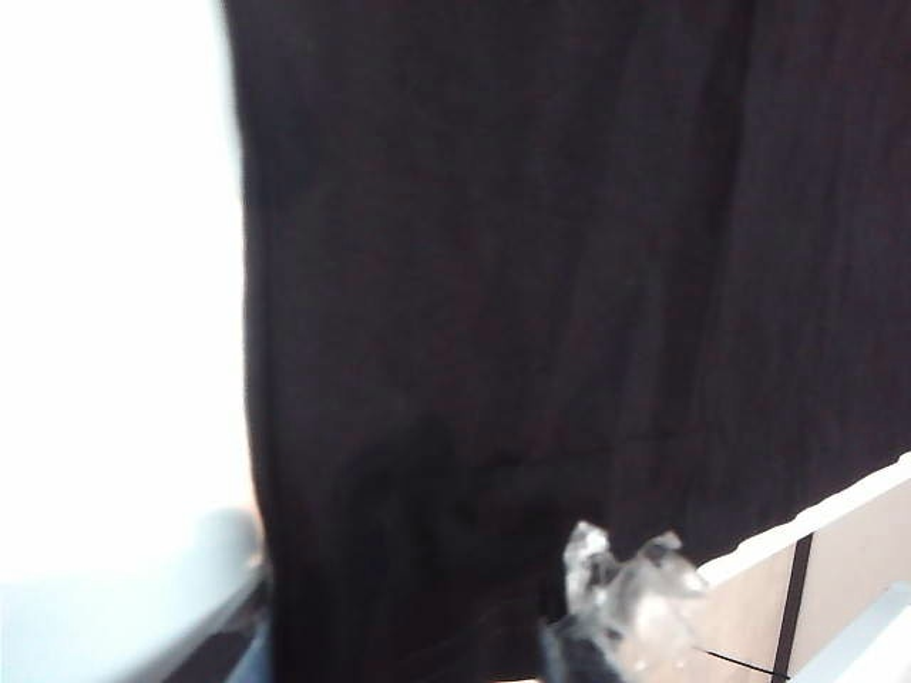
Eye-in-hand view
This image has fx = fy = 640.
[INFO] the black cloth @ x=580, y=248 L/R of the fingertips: right
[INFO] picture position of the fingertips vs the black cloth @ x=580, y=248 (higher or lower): lower
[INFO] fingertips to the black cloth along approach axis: 0.062 m
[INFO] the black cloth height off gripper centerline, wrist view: 0.032 m up
